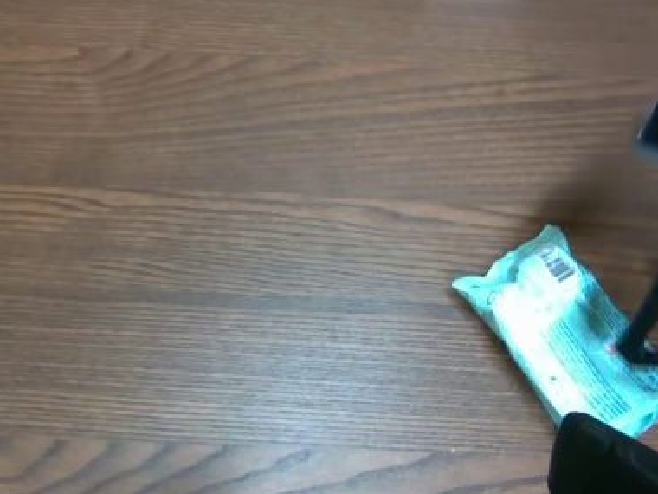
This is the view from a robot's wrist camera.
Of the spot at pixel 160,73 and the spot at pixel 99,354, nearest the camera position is the spot at pixel 99,354.
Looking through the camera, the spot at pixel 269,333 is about 14 inches away.
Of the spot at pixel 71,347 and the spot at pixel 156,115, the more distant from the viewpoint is the spot at pixel 156,115.
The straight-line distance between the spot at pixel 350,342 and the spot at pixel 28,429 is 8 inches.
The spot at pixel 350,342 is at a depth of 14 inches.
